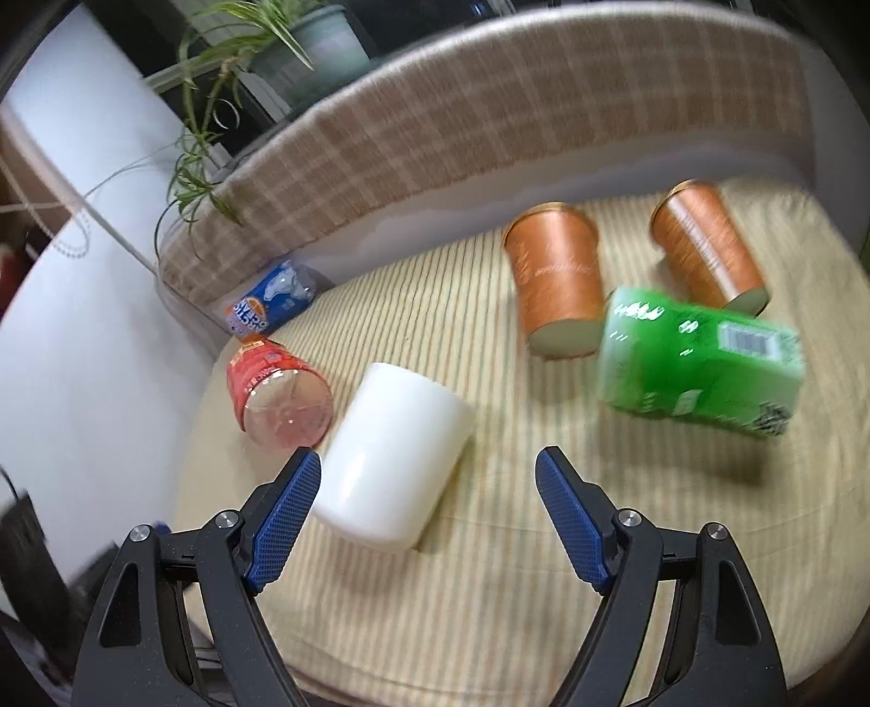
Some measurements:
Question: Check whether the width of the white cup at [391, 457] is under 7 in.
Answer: yes

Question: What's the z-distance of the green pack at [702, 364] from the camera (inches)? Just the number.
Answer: 4.5

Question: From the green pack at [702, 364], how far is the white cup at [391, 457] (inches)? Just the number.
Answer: 6.1

